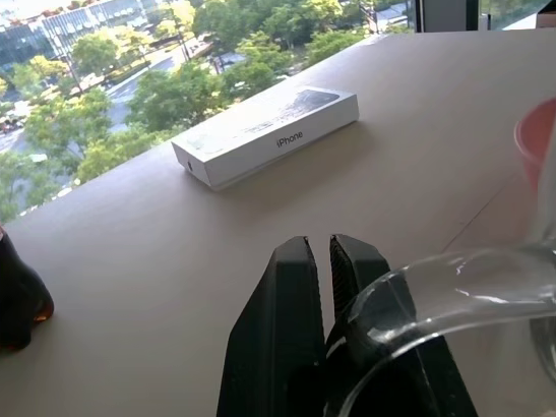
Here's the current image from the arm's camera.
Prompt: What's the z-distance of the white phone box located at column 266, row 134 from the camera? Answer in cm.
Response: 37.4

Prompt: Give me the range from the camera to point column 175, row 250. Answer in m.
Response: 0.307

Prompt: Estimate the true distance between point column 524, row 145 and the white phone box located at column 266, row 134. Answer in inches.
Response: 8.4

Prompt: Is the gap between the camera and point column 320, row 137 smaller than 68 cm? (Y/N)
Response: Y

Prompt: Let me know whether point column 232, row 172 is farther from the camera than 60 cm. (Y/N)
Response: N

